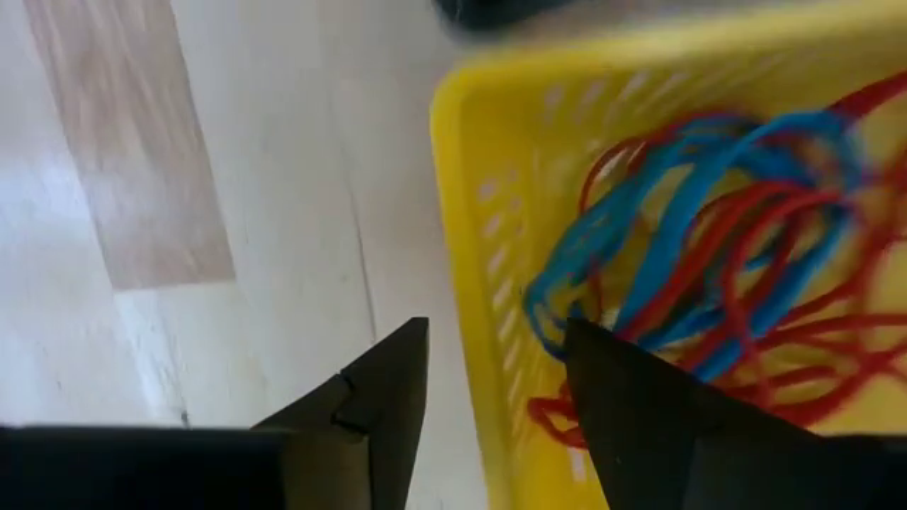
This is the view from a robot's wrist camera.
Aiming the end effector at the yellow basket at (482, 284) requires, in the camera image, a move up.
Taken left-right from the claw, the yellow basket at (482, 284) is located 0.6 cm left.
